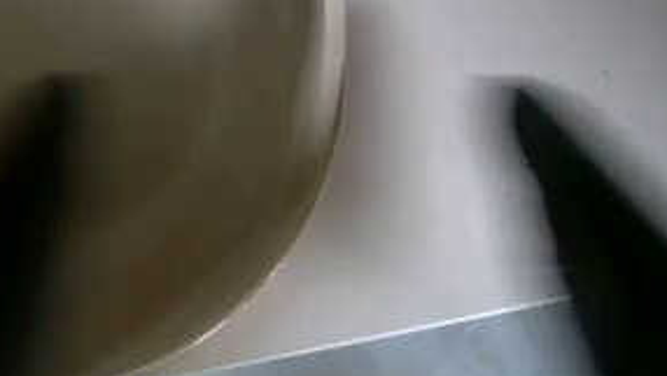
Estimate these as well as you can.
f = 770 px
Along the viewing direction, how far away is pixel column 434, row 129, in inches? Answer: 8.3 in
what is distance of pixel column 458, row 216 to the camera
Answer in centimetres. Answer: 20.9 cm
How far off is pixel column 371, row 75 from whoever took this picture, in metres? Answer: 0.214 m
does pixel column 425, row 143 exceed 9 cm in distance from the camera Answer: Yes
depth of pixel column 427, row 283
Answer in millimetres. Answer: 207 mm
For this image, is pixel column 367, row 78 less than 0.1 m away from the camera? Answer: No
